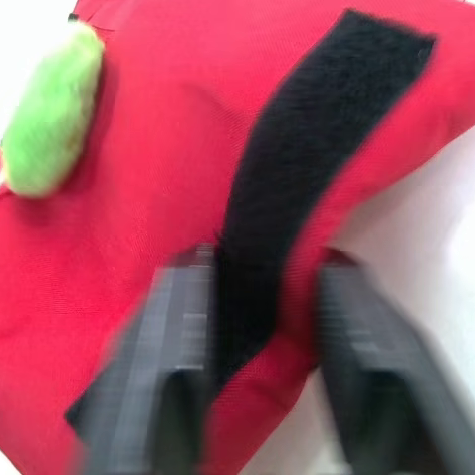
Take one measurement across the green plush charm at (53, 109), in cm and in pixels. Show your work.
Actual span: about 2.5 cm
Edges: (23, 95), (88, 127)
Span in pixels = sqrt((88 - 23)^2 + (127 - 95)^2) = 72 px
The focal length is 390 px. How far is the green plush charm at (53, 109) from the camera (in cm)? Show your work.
Depth = focal length * actual span / span in pixels = 390 * 2.5 / 72 = 13.5 cm
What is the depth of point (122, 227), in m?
0.12
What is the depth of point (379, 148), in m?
0.08
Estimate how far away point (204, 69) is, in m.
0.10
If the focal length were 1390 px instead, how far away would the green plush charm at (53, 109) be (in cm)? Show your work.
Depth = focal length * actual span / span in pixels = 1390 * 2.5 / 72 = 48.3 cm
